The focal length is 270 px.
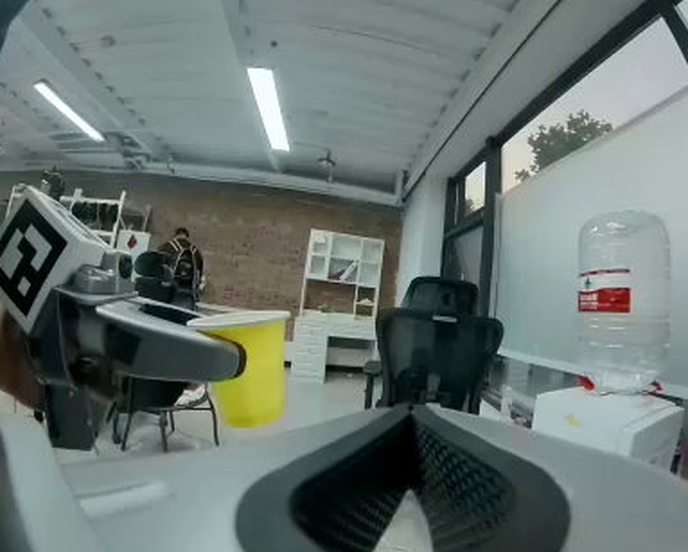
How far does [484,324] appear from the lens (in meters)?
0.92

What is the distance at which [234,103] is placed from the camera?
2465 mm

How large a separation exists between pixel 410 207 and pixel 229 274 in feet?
8.33

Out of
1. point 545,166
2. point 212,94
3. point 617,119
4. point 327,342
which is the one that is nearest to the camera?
point 617,119

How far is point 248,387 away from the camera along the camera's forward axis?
184 mm

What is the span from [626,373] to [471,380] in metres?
0.66

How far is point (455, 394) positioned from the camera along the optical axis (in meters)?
0.99

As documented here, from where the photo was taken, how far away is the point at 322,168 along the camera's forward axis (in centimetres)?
358.4

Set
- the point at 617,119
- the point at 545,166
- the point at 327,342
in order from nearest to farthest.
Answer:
1. the point at 617,119
2. the point at 545,166
3. the point at 327,342

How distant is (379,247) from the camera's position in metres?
3.52

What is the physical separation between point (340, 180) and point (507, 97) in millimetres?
2516

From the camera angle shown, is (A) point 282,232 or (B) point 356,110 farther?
(A) point 282,232

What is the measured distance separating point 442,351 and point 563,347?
72.7cm

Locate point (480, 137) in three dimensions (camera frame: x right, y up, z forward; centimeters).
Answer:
(112.5, 122.2, 199.4)

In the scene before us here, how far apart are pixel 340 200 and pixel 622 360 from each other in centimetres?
360.5

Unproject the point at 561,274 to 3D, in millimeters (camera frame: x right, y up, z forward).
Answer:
(1132, 13, 1134)

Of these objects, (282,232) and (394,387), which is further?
(282,232)

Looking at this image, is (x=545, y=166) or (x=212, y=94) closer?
(x=545, y=166)

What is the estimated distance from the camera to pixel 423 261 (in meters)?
2.74

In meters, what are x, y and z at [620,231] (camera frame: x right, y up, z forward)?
(0.597, 0.106, 0.398)

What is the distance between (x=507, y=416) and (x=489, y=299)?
0.85 m

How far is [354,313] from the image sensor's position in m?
3.51

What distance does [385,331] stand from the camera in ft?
3.34
